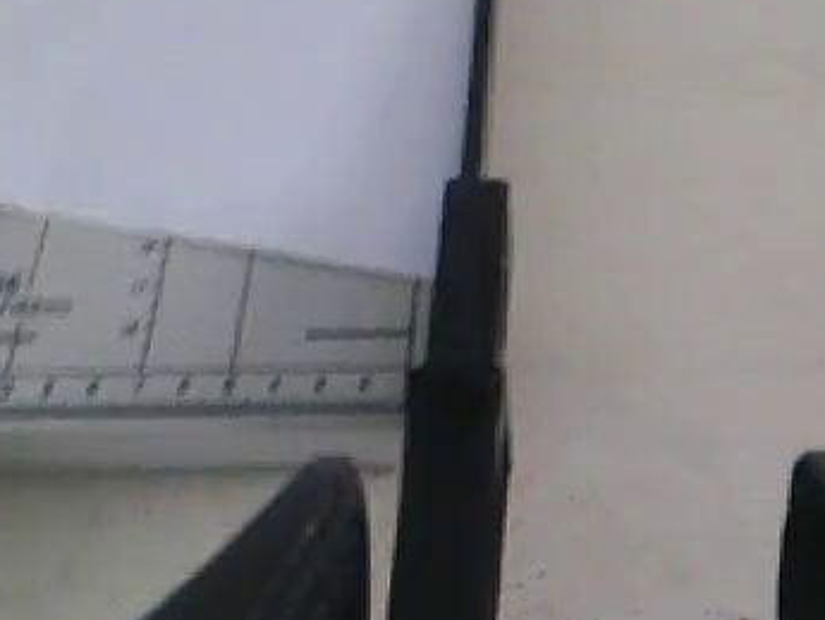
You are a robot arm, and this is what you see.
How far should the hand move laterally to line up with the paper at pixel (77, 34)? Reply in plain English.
The left/right displacement of the paper at pixel (77, 34) relative to the tool tip is 12.7 cm to the left.

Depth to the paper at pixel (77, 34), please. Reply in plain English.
Relative to the camera, the paper at pixel (77, 34) sits at a depth of 30.5 cm.

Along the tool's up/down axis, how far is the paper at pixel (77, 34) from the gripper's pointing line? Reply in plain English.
The up/down offset of the paper at pixel (77, 34) from the tool axis, in the gripper's own frame, is 1.1 cm up.

